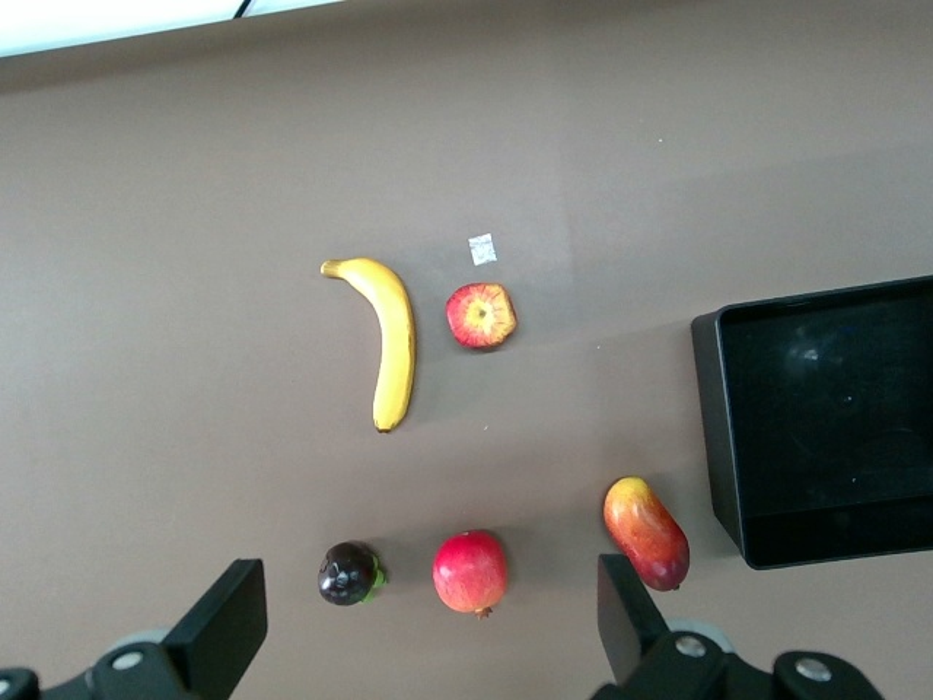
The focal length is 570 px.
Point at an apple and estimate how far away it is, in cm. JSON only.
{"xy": [481, 314], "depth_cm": 54.3}
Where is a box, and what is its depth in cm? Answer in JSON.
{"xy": [814, 379], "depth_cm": 58.3}
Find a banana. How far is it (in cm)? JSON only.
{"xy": [368, 276], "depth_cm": 57.9}
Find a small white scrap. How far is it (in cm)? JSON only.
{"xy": [481, 247], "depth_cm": 59.8}
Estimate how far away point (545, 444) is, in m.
0.605
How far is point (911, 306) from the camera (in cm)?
57.3
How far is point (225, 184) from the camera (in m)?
0.608
